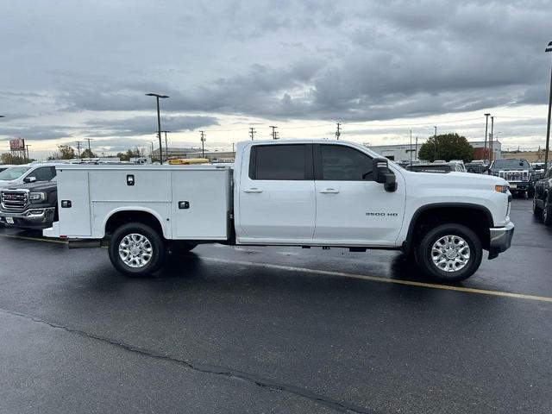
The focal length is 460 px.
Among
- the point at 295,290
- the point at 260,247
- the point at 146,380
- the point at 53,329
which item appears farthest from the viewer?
the point at 260,247

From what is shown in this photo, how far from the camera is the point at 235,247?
974 centimetres

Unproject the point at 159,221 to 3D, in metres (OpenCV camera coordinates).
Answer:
(-1.76, 0.21, 6.93)

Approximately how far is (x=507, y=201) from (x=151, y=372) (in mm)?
5161

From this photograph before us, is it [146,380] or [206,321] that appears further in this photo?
[206,321]

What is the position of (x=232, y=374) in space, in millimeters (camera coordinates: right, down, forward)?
(-363, 1396, 3840)

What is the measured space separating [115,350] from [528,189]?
2156 centimetres

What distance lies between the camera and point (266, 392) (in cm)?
354

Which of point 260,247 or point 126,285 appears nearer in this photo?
point 126,285

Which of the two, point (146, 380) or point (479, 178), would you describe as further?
point (479, 178)

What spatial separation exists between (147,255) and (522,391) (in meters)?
5.23

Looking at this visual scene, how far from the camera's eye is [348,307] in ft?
18.2

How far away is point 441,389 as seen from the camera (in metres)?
3.56

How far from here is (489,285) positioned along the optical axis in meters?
6.44

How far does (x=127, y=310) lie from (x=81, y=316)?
507 mm

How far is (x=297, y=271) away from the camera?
738 centimetres

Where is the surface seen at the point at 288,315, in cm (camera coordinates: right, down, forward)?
(14, 124, 530)

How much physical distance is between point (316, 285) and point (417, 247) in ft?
5.17

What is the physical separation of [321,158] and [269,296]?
2.09 m

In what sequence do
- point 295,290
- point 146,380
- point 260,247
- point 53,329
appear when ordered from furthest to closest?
point 260,247
point 295,290
point 53,329
point 146,380

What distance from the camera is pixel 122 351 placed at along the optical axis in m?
4.34

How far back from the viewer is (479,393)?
3.48 meters

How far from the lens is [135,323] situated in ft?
16.7
